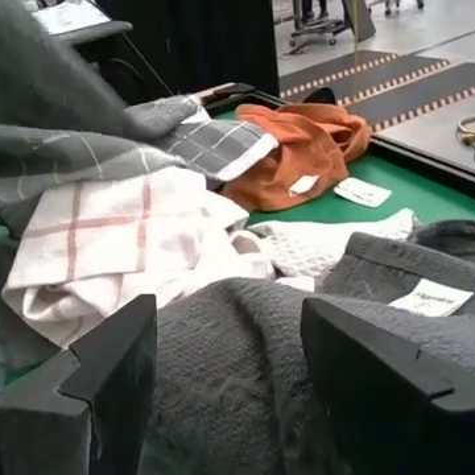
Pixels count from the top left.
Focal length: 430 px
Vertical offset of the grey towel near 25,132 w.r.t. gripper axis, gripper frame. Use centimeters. up 1.9 cm
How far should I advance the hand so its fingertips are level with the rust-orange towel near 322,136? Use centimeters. 38.0 cm
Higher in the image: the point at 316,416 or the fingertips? the fingertips
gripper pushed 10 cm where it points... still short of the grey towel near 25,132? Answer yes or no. yes
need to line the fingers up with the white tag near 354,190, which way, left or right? right
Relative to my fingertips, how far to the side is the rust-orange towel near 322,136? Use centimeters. right 13.1 cm
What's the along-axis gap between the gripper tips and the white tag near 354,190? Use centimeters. 34.3 cm
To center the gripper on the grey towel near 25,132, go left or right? left
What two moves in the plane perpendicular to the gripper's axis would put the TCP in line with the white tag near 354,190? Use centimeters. right 15.9 cm and down 5.4 cm
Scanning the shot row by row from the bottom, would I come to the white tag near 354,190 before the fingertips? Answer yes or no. no
